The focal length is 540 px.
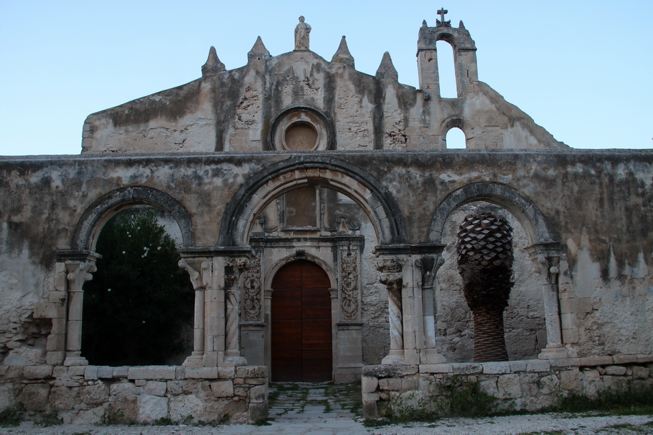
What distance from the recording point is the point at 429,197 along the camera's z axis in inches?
307

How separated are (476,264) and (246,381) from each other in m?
4.38

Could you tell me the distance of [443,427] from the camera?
259 inches

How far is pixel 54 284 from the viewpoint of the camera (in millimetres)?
7617

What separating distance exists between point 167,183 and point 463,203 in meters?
4.36

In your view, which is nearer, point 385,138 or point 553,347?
point 553,347

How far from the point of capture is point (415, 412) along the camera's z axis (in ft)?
23.0

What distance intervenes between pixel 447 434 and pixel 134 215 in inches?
329

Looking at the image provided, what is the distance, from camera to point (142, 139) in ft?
40.9

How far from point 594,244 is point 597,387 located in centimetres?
201

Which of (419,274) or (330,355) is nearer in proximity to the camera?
(419,274)

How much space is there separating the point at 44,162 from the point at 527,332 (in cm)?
1006

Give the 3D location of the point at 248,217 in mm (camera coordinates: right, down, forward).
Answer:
(-1118, -5, 7746)

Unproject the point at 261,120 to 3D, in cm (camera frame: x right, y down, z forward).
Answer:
(-152, -227, 1258)

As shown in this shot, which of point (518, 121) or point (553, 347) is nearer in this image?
point (553, 347)

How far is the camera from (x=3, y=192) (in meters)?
7.95

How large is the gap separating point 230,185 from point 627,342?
6.12 metres

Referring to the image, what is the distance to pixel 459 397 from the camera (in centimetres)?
707

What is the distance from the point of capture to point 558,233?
7.86 meters

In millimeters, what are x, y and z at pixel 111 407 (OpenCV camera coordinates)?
(-2861, 2530, 7168)

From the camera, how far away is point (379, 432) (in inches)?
252
